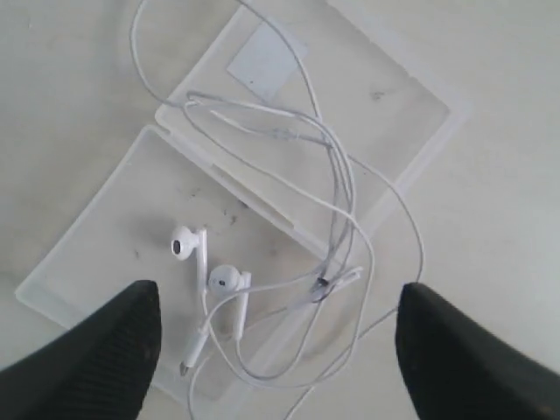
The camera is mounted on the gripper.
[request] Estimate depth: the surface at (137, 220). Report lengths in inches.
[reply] That's 8.0 in.
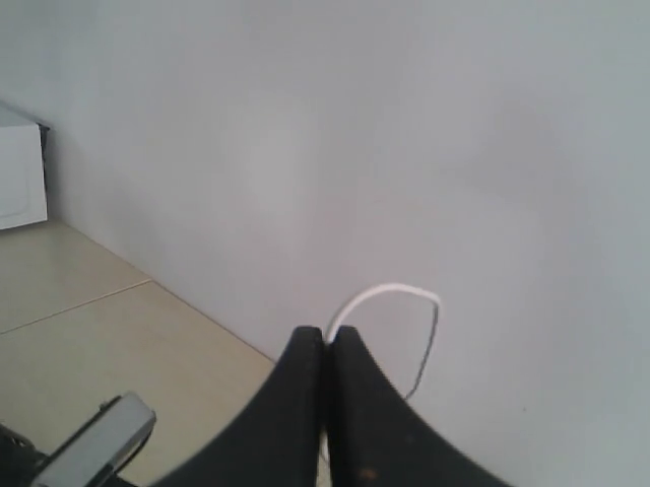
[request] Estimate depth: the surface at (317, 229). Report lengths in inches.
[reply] That's 28.9 in.
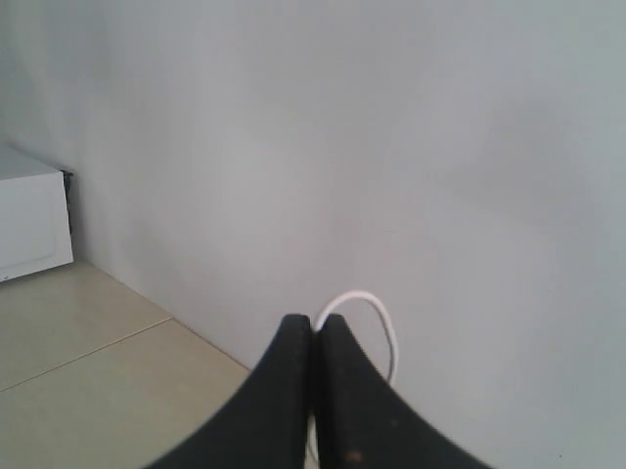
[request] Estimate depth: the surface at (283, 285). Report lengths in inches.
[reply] That's 30.8 in.
